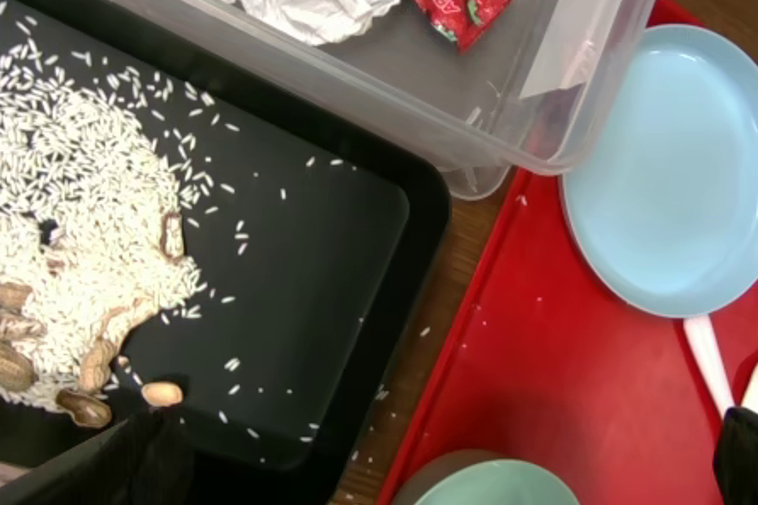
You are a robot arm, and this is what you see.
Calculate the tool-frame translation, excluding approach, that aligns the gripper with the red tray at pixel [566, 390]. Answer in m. right by 0.071 m, down by 0.164 m
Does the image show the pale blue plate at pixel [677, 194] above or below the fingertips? above
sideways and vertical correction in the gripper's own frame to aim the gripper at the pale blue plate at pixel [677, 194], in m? right by 0.150 m, down by 0.062 m
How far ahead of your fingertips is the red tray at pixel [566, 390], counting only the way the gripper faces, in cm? about 20.0 cm
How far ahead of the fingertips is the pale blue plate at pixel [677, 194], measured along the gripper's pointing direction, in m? about 0.275 m
